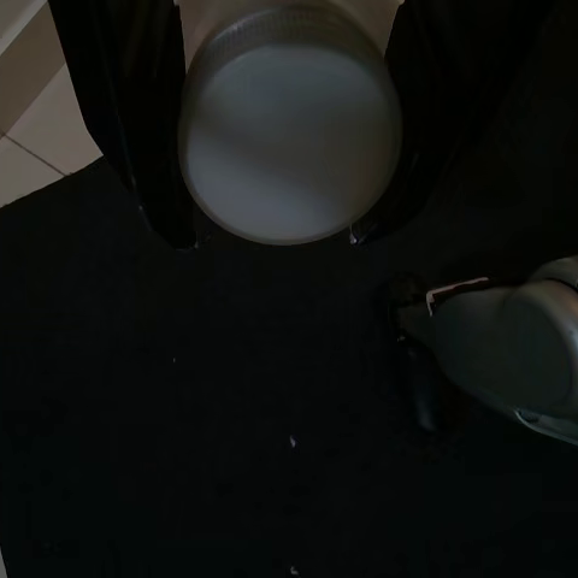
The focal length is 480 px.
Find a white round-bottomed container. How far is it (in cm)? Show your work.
Position in the image: (288, 135)
Edges: (180, 123), (400, 123)
Span in pixels = 400 - 180 = 220 px
Actual span ≈ 3.5 cm
Depth = focal length × actual span / span in pixels = 480 × 3.5 / 220 = 7.6 cm
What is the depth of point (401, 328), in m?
0.549
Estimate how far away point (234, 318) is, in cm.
58.5
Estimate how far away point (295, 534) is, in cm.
51.9
